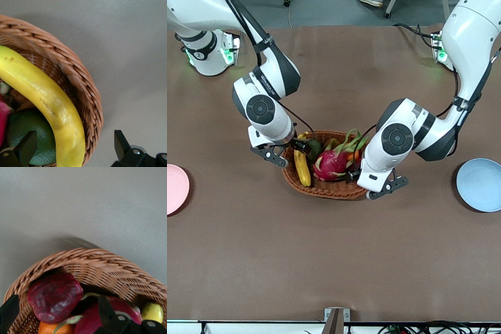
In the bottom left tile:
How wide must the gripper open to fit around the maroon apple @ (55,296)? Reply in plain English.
0.075m or so.
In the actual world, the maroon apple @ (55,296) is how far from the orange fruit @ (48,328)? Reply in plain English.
The distance is about 0.068m.
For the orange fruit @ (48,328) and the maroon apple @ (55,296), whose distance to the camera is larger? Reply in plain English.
That's the orange fruit.
